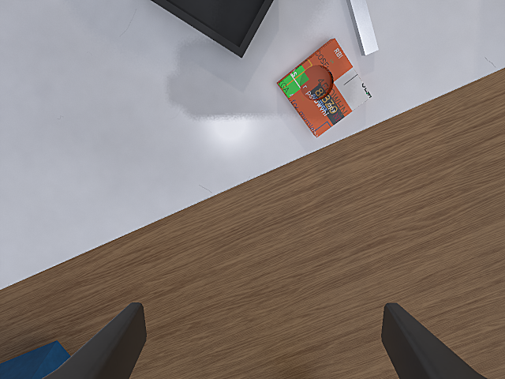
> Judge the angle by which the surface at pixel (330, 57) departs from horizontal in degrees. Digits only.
0
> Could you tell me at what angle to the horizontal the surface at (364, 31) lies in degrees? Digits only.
0
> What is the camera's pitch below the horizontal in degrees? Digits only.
70
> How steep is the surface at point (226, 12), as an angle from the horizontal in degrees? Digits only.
0
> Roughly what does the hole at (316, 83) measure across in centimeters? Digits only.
3.2
